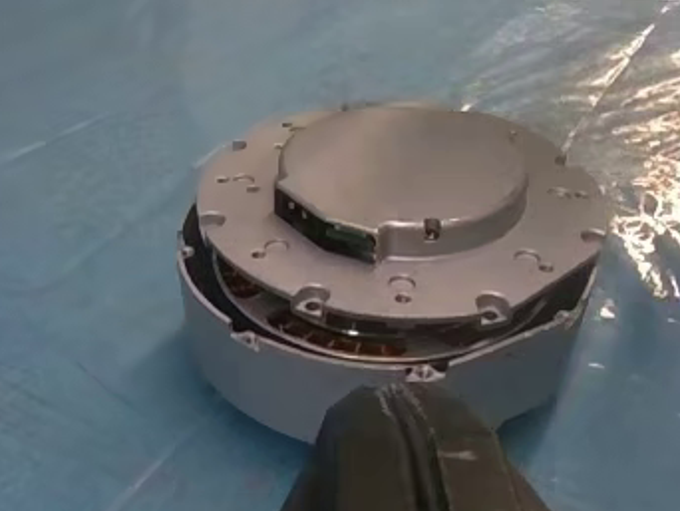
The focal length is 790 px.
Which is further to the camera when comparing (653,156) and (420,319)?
(653,156)

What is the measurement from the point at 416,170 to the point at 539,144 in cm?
4.3

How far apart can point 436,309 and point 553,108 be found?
0.679 ft

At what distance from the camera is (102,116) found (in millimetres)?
332

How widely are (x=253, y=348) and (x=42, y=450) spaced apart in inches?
2.51

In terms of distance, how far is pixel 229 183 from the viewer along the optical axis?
189 millimetres

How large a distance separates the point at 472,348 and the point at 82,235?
0.149 metres

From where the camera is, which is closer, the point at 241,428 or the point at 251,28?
the point at 241,428

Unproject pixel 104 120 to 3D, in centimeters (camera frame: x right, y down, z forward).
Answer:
(-9.8, -5.6, 32.8)

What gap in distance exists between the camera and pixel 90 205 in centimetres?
27.0

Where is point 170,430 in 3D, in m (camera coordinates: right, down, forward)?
(-0.041, 0.042, 0.184)

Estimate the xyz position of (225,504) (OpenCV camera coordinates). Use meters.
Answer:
(-0.025, 0.055, 0.168)

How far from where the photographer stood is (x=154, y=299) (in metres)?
0.224

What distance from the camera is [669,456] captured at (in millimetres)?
184

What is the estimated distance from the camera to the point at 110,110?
1.102 ft

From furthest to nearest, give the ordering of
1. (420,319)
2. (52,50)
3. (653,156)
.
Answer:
(52,50), (653,156), (420,319)

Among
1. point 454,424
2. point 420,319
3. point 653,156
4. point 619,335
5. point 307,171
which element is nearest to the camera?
point 454,424

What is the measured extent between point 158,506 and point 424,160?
3.91 inches

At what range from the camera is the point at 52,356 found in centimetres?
20.3

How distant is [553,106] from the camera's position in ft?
1.109

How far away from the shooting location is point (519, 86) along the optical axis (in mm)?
355

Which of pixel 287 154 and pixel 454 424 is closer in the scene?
pixel 454 424

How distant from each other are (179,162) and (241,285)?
141 millimetres
